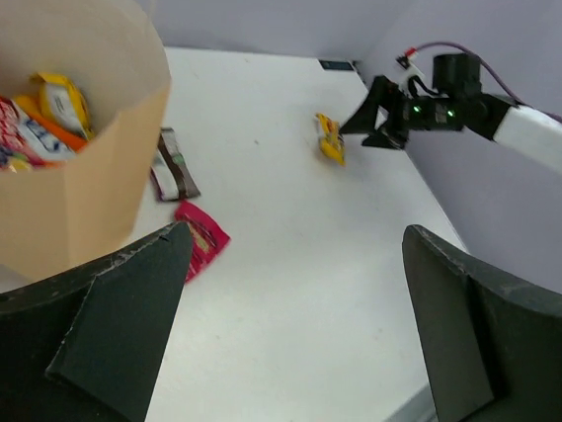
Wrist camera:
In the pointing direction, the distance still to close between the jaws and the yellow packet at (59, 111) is twenty centimetres.
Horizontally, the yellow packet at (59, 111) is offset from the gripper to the left.
